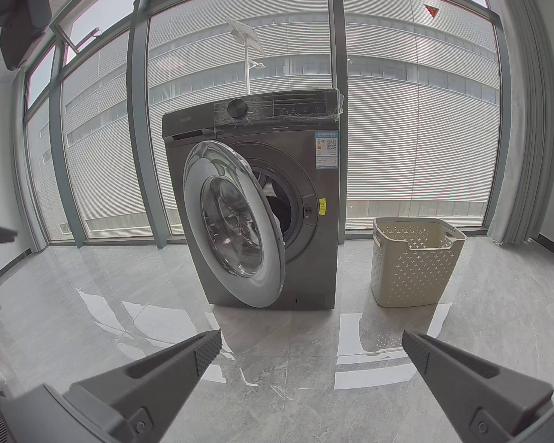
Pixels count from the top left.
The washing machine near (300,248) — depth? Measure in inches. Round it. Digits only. 27
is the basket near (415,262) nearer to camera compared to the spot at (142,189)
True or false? true
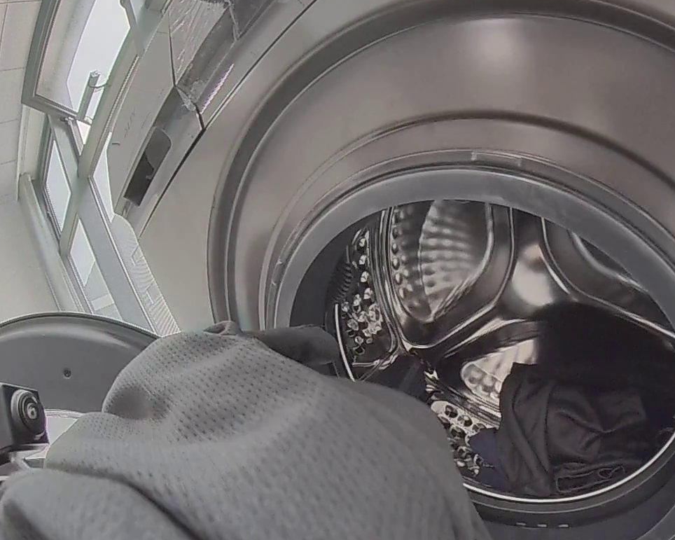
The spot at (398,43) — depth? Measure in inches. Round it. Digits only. 6
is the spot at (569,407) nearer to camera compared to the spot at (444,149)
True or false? false
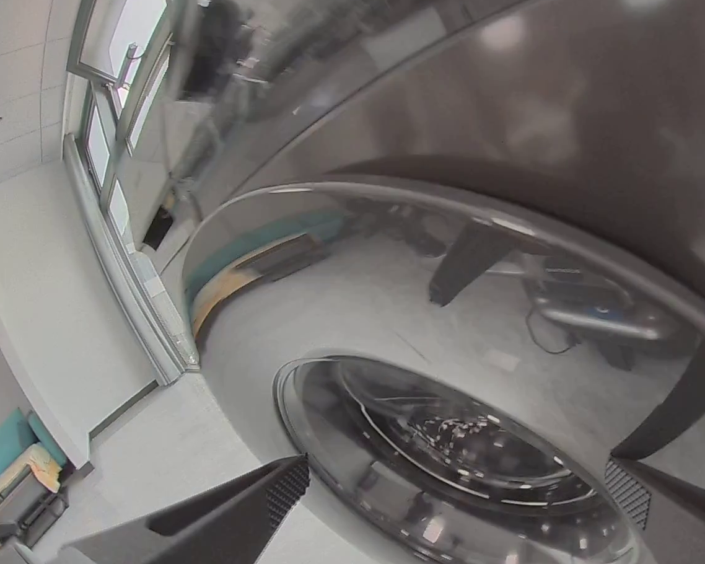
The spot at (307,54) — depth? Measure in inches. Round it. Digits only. 4
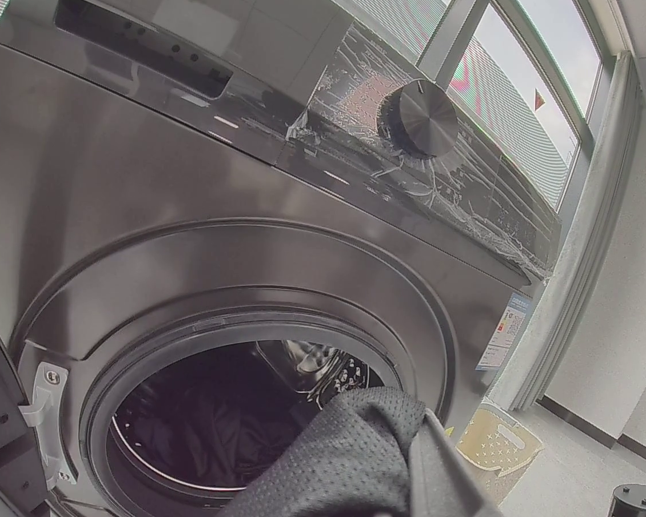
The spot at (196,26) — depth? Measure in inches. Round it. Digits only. 5
